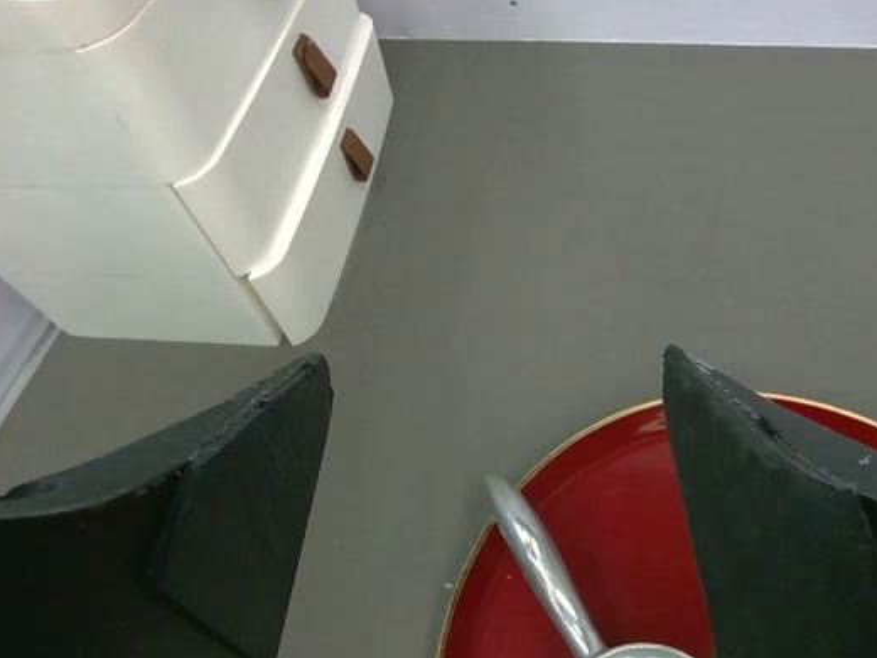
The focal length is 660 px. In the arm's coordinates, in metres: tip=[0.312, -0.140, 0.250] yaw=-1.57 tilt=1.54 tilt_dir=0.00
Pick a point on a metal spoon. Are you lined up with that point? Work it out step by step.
Metal spoon: pixel (569, 614)
Spot straight below the gripper: (527, 585)
Error right in the image ≈ 0.018 m
Error up in the image ≈ -0.012 m
Image right, in the arm's axes = (cos(yaw), sin(yaw)) = (cos(-1.57), sin(-1.57)) = (0.001, -1.000)
Image up, in the arm's axes = (-sin(yaw), cos(yaw)) = (1.000, 0.001)
Move = error right × image right + error up × image up = 0.018 × (0.001, -1.000) + (-0.012) × (1.000, 0.001) = (-0.012, -0.018) m
Goal = tip + move = (0.312, -0.140) + (-0.012, -0.018) = (0.300, -0.158) m
Length of the move = √((-0.012)² + (-0.018)²) = 0.022 m
Lined up (within 0.02 m)? 0.022 ≥ 0.02, so no
